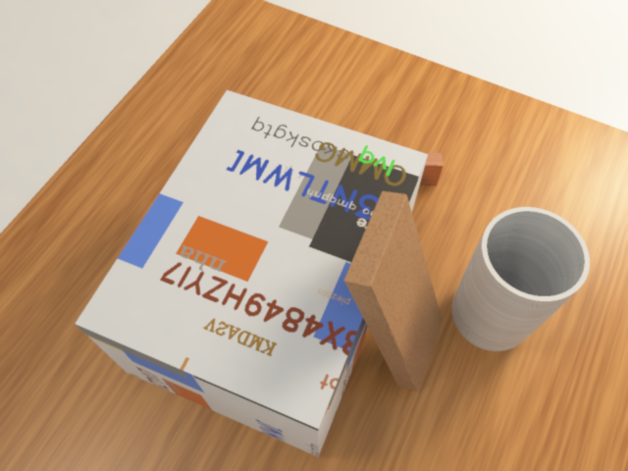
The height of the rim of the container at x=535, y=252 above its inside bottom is 0.07m.
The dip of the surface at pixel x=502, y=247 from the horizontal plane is 89 deg.
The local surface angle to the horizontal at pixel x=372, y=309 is 90 deg.
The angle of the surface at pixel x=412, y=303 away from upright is 19 deg.
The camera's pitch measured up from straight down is 29 deg.
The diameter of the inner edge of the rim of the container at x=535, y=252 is 0.04m.
